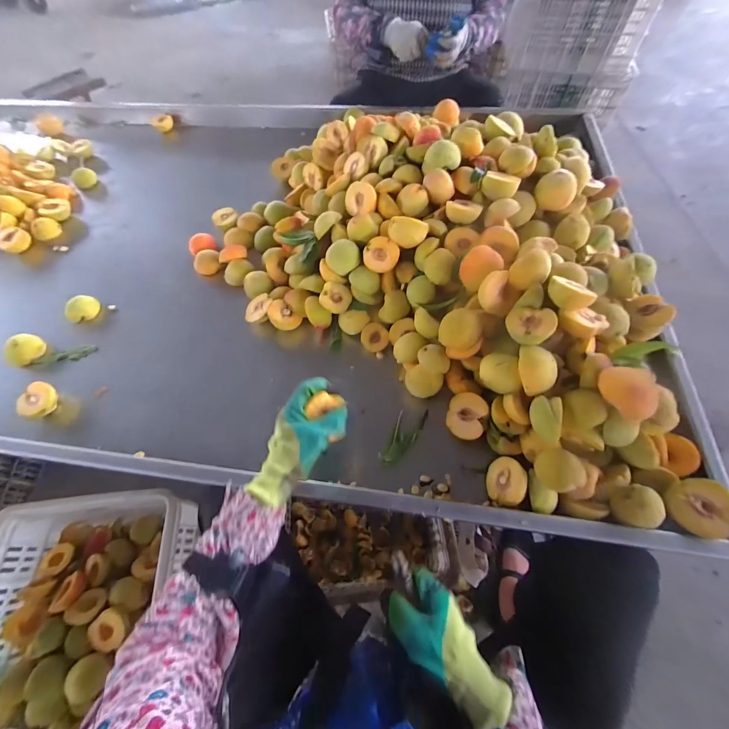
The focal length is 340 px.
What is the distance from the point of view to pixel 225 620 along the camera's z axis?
0.33m

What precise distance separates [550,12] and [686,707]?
89.00 inches

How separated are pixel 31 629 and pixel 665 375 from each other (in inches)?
47.33

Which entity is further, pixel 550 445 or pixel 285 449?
pixel 550 445

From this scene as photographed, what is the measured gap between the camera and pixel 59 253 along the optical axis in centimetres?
82.6

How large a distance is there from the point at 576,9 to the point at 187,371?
1.96m

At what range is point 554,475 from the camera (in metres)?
0.44

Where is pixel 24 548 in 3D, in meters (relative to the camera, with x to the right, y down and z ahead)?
(-0.683, 0.371, 0.677)

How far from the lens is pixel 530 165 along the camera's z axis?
2.015ft

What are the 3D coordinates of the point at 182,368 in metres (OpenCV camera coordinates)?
(-0.369, 0.007, 0.682)

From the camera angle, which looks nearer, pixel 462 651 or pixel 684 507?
pixel 462 651

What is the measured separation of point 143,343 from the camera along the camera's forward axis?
0.70m

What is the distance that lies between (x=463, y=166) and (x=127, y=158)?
3.467ft

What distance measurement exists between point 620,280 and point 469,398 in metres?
0.30

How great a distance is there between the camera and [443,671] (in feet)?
1.07

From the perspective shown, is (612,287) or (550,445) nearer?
(550,445)

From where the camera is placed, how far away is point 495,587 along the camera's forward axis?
70.8 centimetres

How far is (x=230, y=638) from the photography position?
12.77 inches

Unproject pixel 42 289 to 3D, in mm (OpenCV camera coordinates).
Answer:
(-750, -173, 782)

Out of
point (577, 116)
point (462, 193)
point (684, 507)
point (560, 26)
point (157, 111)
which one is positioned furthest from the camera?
point (560, 26)

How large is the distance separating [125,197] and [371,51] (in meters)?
0.83

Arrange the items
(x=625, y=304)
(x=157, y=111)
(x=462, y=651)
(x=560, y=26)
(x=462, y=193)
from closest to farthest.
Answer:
(x=462, y=651) → (x=625, y=304) → (x=462, y=193) → (x=157, y=111) → (x=560, y=26)

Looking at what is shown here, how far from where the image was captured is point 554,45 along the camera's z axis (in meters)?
1.41
